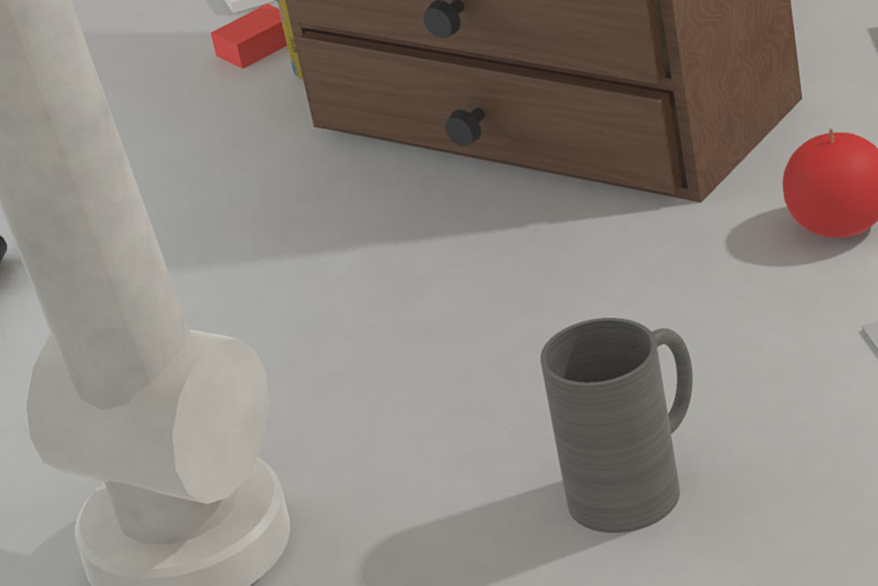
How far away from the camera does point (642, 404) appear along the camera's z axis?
1689 mm

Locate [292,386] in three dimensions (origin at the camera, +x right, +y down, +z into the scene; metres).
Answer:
(-0.099, 0.064, 1.926)

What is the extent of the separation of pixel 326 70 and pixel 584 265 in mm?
296

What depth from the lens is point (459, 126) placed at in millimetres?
2073

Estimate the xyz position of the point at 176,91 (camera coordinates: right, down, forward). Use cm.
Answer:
(-21.3, -16.4, 231.5)

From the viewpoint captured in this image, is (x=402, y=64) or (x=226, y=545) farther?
(x=402, y=64)

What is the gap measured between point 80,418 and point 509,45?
500mm

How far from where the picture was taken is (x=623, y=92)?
2.004m

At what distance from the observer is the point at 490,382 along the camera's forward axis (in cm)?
189.0

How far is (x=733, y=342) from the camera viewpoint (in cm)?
188.0

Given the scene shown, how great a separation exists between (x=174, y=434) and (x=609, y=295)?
0.404 m

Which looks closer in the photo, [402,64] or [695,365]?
[695,365]

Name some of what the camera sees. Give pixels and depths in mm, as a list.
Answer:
- mug (615,420): 1686 mm

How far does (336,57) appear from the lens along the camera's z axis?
214.9cm

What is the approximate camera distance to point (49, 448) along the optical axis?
172.3 cm

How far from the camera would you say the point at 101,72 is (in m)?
2.366

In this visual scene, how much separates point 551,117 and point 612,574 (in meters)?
0.462

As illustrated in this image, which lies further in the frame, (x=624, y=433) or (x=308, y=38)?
(x=308, y=38)
